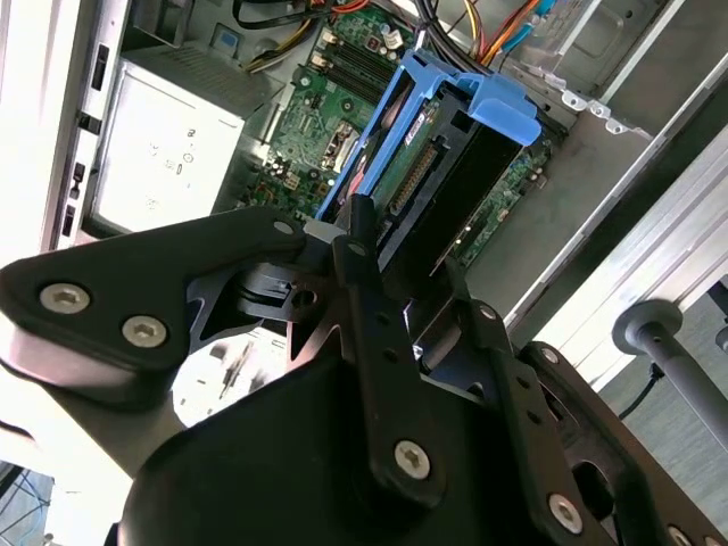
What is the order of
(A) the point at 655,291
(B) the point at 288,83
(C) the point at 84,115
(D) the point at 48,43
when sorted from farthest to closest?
1. (A) the point at 655,291
2. (B) the point at 288,83
3. (C) the point at 84,115
4. (D) the point at 48,43

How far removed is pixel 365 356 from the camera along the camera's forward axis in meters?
0.079

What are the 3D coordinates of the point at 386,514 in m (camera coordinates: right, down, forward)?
(0.003, 0.033, 0.061)

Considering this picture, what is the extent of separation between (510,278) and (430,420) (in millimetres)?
356

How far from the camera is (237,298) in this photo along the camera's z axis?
10.4 cm

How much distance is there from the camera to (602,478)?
3.68 inches

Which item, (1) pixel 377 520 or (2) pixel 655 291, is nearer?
(1) pixel 377 520

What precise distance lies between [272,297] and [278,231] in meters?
0.016

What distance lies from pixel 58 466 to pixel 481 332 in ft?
0.292

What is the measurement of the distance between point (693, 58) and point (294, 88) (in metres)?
0.308

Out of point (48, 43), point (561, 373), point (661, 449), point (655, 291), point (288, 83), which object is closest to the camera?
point (561, 373)

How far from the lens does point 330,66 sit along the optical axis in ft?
1.283

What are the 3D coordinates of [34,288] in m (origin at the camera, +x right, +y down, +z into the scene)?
(-0.048, 0.003, 0.065)

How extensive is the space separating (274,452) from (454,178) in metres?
0.090

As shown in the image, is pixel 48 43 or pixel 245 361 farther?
pixel 245 361

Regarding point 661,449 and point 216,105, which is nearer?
point 216,105

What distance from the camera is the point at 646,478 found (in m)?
0.087

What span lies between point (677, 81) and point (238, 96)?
0.296 meters

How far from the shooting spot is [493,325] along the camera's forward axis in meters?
0.118

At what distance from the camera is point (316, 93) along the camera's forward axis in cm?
40.8

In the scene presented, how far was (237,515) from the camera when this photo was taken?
0.054 metres

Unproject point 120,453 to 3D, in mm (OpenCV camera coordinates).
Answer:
(-33, 25, 61)

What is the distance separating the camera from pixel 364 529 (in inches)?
2.34
